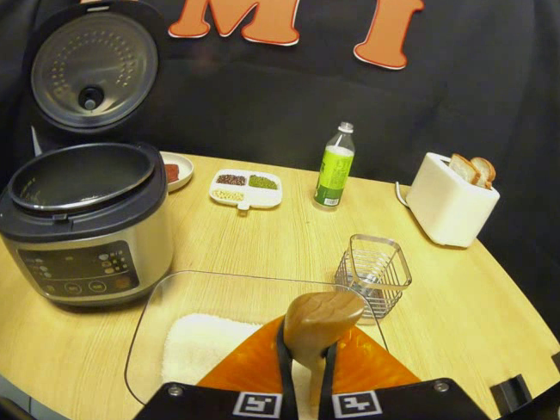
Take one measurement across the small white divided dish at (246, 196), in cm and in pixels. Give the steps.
Actual span ≈ 15.8 cm
Edges: (210, 187), (281, 193)
Span in the image = √((281 - 210)² + (193 - 187)²) = 71 px
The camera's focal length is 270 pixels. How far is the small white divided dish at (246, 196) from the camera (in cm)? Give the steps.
Distance = focal length · actual span / span in the image = 270 · 15.8 / 71 = 60.1 cm
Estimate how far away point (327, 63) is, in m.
0.649
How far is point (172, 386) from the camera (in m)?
0.061
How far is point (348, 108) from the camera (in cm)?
72.3
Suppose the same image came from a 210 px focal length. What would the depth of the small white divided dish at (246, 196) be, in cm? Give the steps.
Distance = focal length · actual span / span in the image = 210 · 15.8 / 71 = 46.7 cm
